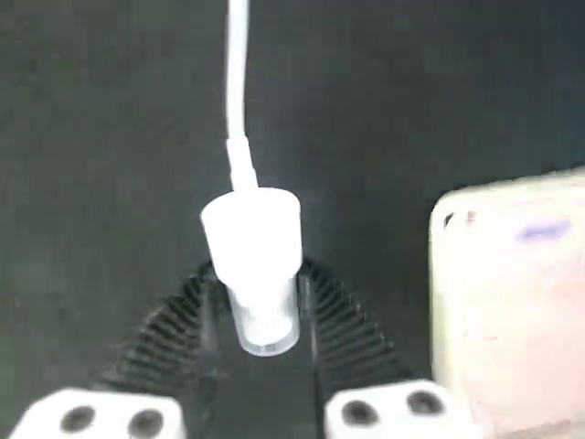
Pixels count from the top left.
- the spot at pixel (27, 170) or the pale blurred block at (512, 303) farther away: the pale blurred block at (512, 303)
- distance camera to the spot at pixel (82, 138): 0.150 meters
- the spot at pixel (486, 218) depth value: 0.171 meters
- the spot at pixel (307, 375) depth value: 0.181 meters
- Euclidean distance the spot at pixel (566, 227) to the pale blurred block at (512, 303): 0.040 meters
